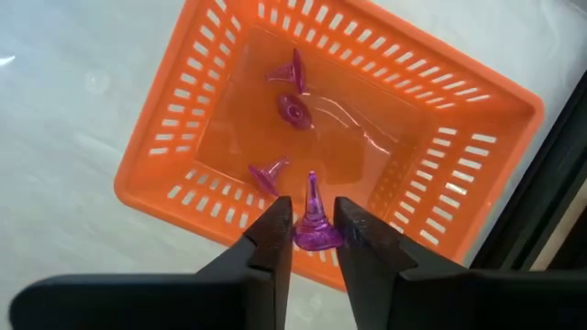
Using clock directions with 12 straight ahead, is the orange basket at (165, 137) nearer 3 o'clock or 9 o'clock for someone in front of the camera facing it? 3 o'clock.
To get the orange basket at (165, 137) centred in the shot as soon as possible, should the camera turn right or left? Left.
